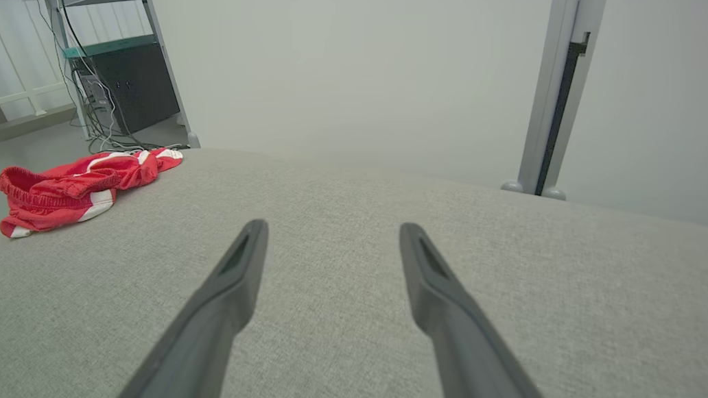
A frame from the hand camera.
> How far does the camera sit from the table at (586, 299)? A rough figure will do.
233 millimetres.
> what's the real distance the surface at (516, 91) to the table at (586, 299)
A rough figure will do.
455 millimetres.
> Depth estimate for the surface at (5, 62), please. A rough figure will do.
2267 millimetres.
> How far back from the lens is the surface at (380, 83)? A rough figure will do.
705 millimetres.
